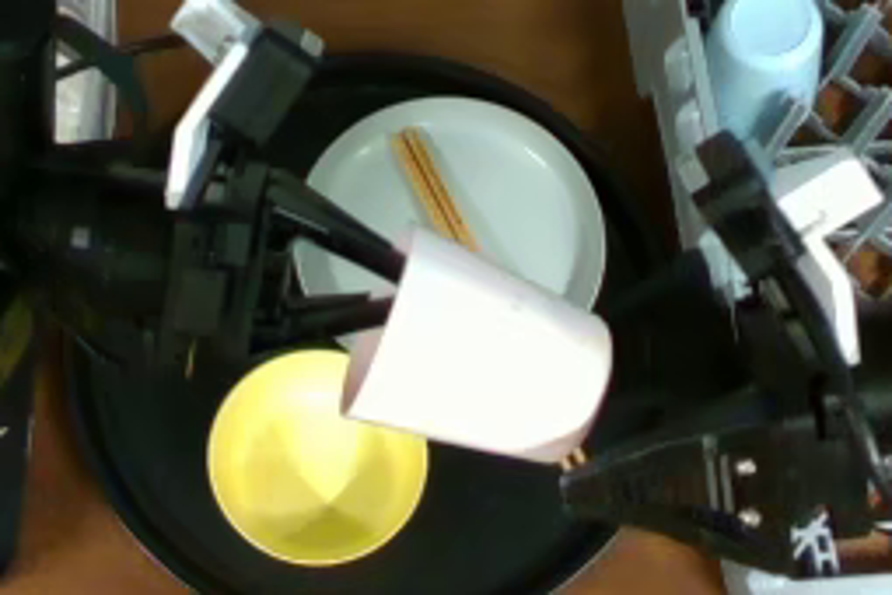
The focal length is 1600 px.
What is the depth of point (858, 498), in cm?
54.4
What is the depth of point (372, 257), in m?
0.60
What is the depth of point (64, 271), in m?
0.59
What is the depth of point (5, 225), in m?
0.59
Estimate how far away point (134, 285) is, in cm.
59.1
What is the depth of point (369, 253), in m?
0.60
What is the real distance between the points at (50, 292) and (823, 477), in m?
0.29
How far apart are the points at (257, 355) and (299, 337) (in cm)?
1.7
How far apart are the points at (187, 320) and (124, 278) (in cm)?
2.9
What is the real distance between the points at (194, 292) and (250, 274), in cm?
4.2
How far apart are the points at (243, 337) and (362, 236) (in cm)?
5.9
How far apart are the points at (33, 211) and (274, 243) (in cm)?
8.9
